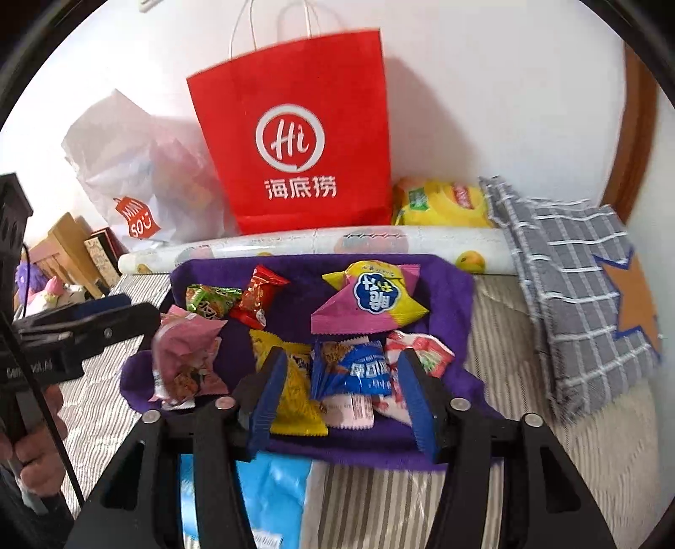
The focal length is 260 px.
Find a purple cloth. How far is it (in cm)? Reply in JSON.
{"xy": [444, 290], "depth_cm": 24.7}
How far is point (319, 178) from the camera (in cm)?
28.9
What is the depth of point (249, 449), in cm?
6.2
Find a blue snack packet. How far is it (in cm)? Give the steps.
Position in the image: (345, 368)
Opposite edges: (312, 371), (389, 370)
Size in the image = √((389 - 312)² + (371 - 370)²) = 77 px
Real size ≈ 5.8 cm
Depth = focal length · real size / size in the image = 260 · 5.8 / 77 = 19.6 cm
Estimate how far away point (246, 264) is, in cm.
30.6
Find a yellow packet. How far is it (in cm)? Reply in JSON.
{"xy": [298, 414], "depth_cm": 17.1}
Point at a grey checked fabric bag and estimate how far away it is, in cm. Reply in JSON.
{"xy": [559, 243], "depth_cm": 24.7}
